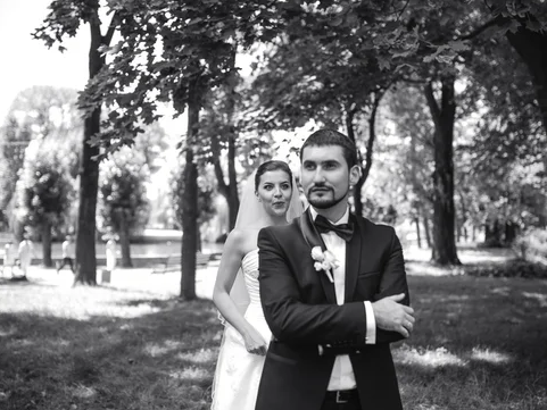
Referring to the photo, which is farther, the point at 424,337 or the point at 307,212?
the point at 424,337

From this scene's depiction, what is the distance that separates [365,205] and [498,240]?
1377 centimetres

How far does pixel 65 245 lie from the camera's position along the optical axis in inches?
1145

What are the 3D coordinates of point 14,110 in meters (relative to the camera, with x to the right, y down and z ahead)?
(-26.59, -9.68, 51.68)

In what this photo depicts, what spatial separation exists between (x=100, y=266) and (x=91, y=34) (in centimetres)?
2206

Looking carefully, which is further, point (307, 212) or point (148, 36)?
point (148, 36)

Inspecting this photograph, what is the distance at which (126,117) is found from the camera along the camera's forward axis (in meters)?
6.10

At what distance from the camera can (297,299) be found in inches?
93.4

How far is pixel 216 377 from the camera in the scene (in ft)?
14.0

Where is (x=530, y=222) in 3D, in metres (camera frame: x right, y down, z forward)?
(22.61, 1.50, 44.21)

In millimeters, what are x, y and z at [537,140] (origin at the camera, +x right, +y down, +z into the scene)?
(9281, -2281, 17664)

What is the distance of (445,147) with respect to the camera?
72.8 feet

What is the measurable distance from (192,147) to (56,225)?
85.7ft

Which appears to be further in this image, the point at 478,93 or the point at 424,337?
the point at 478,93

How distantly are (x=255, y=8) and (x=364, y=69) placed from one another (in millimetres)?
3065

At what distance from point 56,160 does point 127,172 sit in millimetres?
4404

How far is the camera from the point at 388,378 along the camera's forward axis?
8.01 ft

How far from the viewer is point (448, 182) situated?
72.2ft

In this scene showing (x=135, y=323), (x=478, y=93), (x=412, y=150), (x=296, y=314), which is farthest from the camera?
(x=412, y=150)

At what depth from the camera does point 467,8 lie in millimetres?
8088

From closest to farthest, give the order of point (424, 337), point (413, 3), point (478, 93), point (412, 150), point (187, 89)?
point (413, 3) < point (187, 89) < point (424, 337) < point (478, 93) < point (412, 150)

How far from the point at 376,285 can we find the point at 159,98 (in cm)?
412

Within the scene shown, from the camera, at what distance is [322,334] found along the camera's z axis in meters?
2.18
